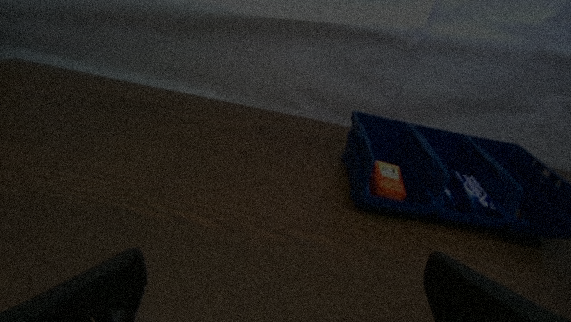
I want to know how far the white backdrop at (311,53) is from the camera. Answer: 0.544 m
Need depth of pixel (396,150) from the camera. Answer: 0.482 m
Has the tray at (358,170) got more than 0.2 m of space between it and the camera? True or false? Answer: true
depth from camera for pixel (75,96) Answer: 0.511 m
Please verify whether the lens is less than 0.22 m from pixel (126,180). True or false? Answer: false
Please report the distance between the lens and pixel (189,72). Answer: 0.594 m
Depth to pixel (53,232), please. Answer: 0.278 m
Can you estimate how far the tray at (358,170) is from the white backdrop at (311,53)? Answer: 0.263 m
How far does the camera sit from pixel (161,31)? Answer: 0.558 m
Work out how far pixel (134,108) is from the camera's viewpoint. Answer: 0.517 m
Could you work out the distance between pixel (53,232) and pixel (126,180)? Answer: 0.097 m
